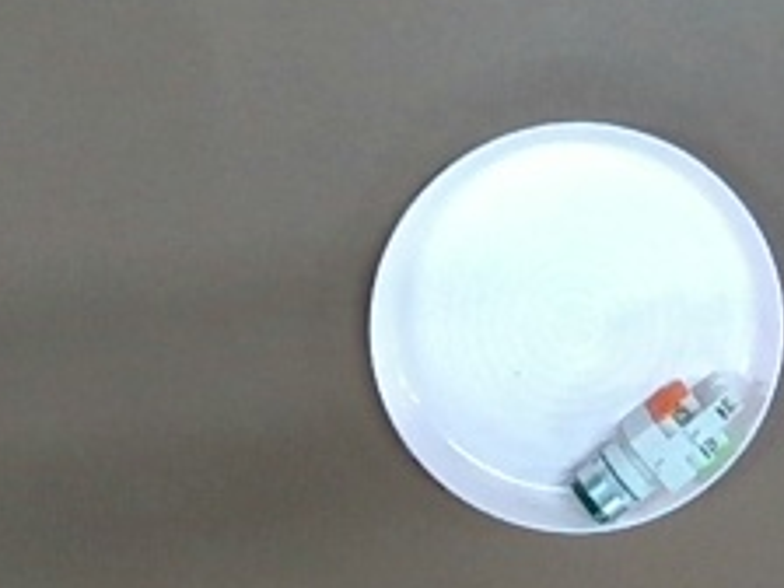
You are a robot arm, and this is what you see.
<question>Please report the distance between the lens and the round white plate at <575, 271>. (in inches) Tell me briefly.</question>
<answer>From the lens, the round white plate at <575, 271> is about 24in away.</answer>
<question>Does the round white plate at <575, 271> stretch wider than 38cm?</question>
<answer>No</answer>
